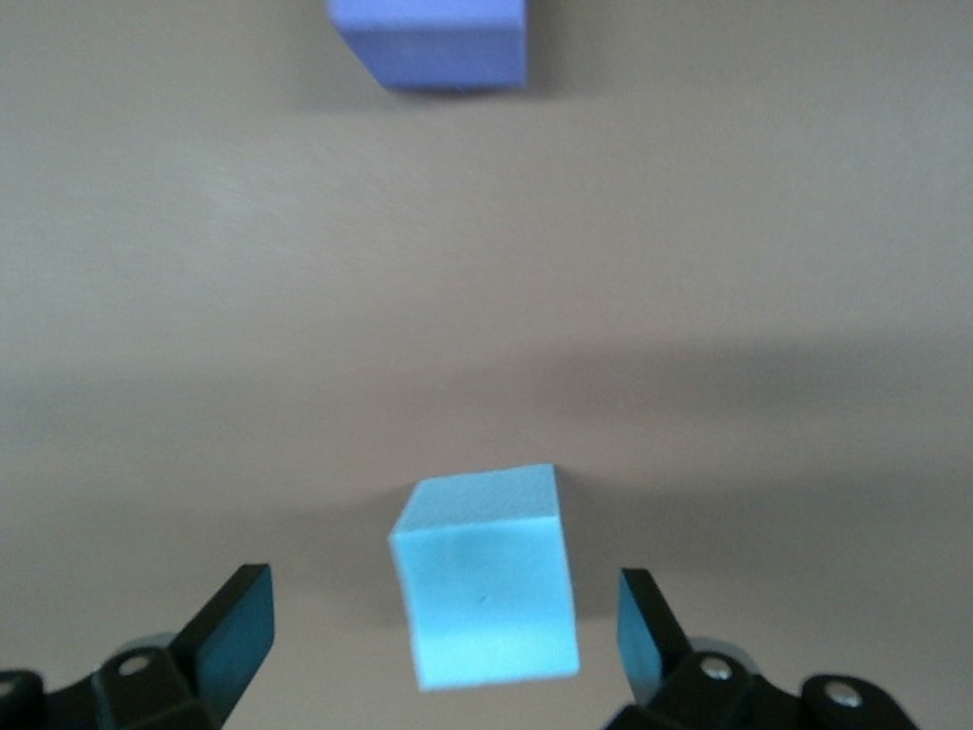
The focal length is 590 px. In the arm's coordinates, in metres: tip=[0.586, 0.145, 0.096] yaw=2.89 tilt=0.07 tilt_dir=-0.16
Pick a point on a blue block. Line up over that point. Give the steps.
Blue block: at (478, 539)
Going straight down, the gripper lands at: (463, 534)
Gap right in the picture ≈ 0.004 m
Gap up in the picture ≈ -0.001 m
Picture right, in the arm's axes = (cos(yaw), sin(yaw)) = (cos(2.89), sin(2.89)) = (-0.969, 0.249)
Picture up, in the arm's axes = (-sin(yaw), cos(yaw)) = (-0.249, -0.969)
Move = gap right × picture right + gap up × picture up = 0.004 × (-0.969, 0.249) + (-0.001) × (-0.249, -0.969) = (-0.004, 0.002) m
New position = tip + move = (0.586, 0.145) + (-0.004, 0.002) = (0.582, 0.147) m
Length of the move = √((-0.004)² + 0.002²) = 0.004 m
Already lined up (within 0.02 m)? 0.004 < 0.02, so yes
